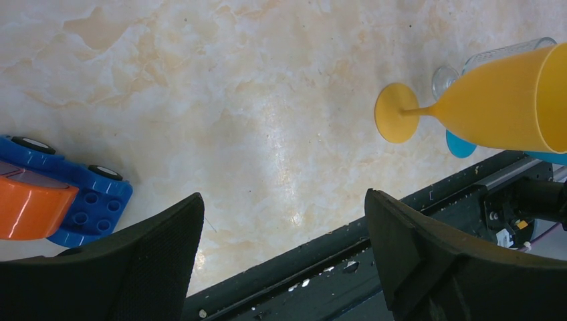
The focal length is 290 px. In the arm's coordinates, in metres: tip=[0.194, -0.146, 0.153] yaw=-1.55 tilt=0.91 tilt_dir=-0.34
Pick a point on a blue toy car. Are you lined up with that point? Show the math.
Blue toy car: at (95, 210)
Where the gripper would land if lowered straight down: (225, 175)
Offset right in the image ≈ -0.104 m
Offset up in the image ≈ -0.022 m
Image right, in the arm's axes = (cos(yaw), sin(yaw)) = (cos(-1.55), sin(-1.55)) = (0.021, -1.000)
Image up, in the arm's axes = (-sin(yaw), cos(yaw)) = (1.000, 0.021)
Move = offset right × image right + offset up × image up = -0.104 × (0.021, -1.000) + (-0.022) × (1.000, 0.021) = (-0.024, 0.104) m
New position = tip + move = (0.194, -0.146) + (-0.024, 0.104) = (0.170, -0.042) m
Length of the move = √((-0.024)² + 0.104²) = 0.107 m
Lined up (within 0.02 m)? 0.107 ≥ 0.02, so no
